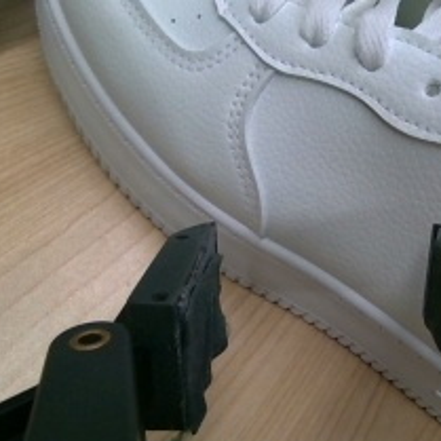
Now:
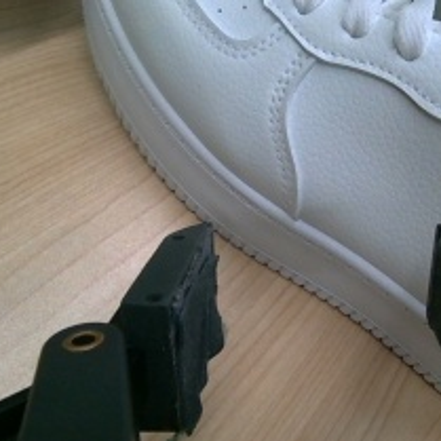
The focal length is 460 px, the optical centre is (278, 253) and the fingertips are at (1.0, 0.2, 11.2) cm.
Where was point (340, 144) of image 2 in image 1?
[303, 159]
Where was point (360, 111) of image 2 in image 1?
[322, 125]
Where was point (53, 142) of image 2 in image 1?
[10, 161]
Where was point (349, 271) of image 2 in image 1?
[320, 288]
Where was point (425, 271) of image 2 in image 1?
[396, 287]
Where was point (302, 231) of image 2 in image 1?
[269, 248]
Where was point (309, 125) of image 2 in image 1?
[270, 140]
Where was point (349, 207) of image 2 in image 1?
[315, 225]
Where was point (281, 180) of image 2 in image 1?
[244, 197]
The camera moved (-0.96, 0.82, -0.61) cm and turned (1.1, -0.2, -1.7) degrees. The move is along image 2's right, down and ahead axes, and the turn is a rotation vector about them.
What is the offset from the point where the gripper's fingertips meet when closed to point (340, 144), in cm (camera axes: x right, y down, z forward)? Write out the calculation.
Same point in image 1: (303, 159)
Lens distortion: small
Corrected for the turn = (303, 159) rotated by (-1.1, 0.2, 1.7) degrees = (307, 169)
Shift in x = 307 - 340 = -33 px
Pixels from centre = 307 - 278 = 29 px
Depth = (focal length * move right - pixels from centre * move ahead) / shift = (460 * (-0.96) - 29 * (-0.61)) / (-33) = (-441.6 - (-17.69)) / (-33) = -423.91 / (-33) = 12.8 cm
Right of the camera = (x - centre x) * depth / focal length = (340 - 278) * 12.8 / 460 = 1.7 cm
Down from the camera = (y - centre y) * depth / focal length = (144 - 253) * 12.8 / 460 = -3.0 cm
From the fingertips = (right, down, depth) - fingertips = (1.7, -3.0, 12.8) - (1.0, 0.2, 11.2) = (0.7, -3.2, 1.6) cm
Between the fingers? no
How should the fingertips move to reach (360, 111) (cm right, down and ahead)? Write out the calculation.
Same point in image 1: (322, 125)
Lens distortion: small
Corrected for the turn = (322, 125) rotated by (-1.1, 0.2, 1.7) degrees = (327, 136)
Shift in x = 327 - 360 = -33 px
Pixels from centre = 327 - 278 = 49 px
Depth = (focal length * move right - pixels from centre * move ahead) / shift = (460 * (-0.96) - 49 * (-0.61)) / (-33) = (-441.6 - (-29.89)) / (-33) = -411.71 / (-33) = 12.5 cm
Right of the camera = (x - centre x) * depth / focal length = (360 - 278) * 12.5 / 460 = 2.2 cm
Down from the camera = (y - centre y) * depth / focal length = (111 - 253) * 12.5 / 460 = -3.9 cm
From the fingertips = (right, down, depth) - fingertips = (2.2, -3.9, 12.5) - (1.0, 0.2, 11.2) = (1.2, -4.1, 1.3) cm
Between the fingers? no
